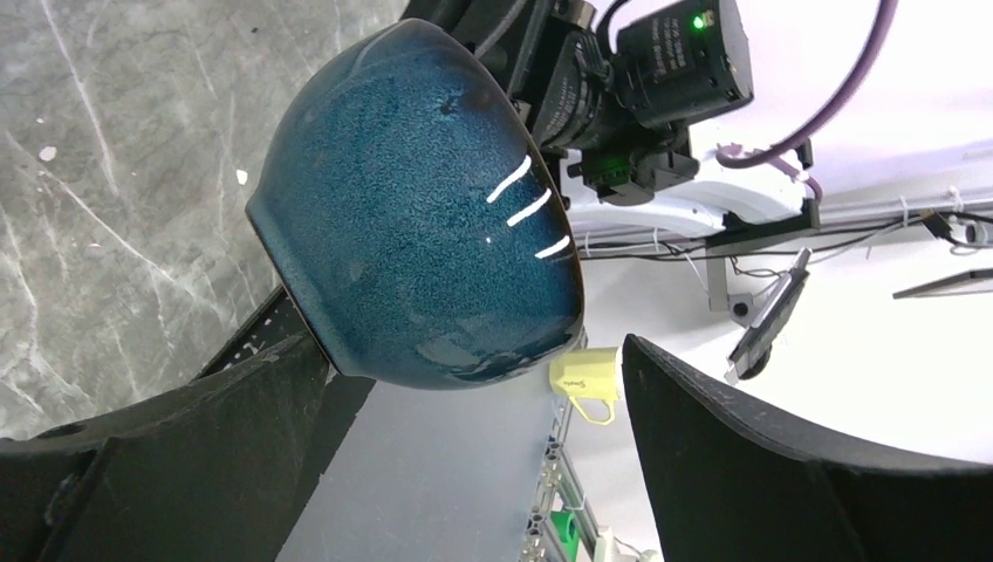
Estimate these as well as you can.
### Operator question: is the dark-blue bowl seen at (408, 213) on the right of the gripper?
no

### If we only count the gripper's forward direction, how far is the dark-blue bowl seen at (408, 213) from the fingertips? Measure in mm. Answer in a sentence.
Moving straight along its axis, the tool tip reaches the level of the dark-blue bowl seen at (408, 213) after 6 mm.

